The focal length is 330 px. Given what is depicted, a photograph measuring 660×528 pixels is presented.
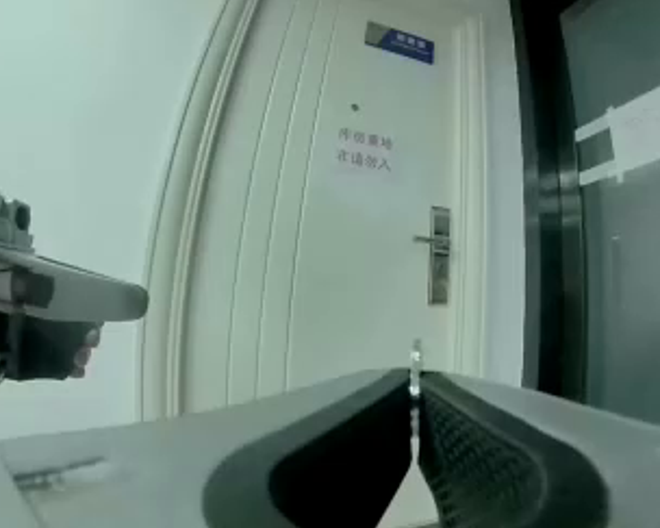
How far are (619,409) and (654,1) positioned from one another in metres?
1.38

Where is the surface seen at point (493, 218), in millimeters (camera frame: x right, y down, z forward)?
(572, -150, 1042)

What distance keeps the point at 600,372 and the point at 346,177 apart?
1060 mm

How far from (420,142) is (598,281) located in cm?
78.8

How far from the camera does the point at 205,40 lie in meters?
0.87

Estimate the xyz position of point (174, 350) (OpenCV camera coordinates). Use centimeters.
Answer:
(-41.2, 23.3, 87.9)

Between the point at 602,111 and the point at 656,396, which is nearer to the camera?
the point at 656,396

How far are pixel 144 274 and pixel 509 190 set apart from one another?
119.3 centimetres

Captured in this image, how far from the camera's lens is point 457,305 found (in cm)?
103.5

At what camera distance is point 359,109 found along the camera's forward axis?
999 millimetres

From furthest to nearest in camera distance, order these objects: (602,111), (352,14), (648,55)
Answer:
(352,14) → (602,111) → (648,55)

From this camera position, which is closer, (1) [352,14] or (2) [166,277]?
(2) [166,277]

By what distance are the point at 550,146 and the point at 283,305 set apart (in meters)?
1.12

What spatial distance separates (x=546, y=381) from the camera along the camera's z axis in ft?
3.27

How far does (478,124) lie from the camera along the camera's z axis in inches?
40.30

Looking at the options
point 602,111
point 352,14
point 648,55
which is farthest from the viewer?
point 352,14

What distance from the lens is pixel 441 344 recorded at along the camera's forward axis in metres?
1.05

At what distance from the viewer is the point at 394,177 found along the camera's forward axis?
3.360 ft

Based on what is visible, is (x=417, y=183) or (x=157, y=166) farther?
(x=417, y=183)

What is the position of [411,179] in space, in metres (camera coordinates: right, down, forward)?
(0.264, -0.279, 1.032)

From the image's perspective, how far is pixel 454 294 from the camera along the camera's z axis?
1041 mm

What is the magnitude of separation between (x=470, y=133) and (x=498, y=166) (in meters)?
0.17

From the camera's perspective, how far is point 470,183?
1.02m
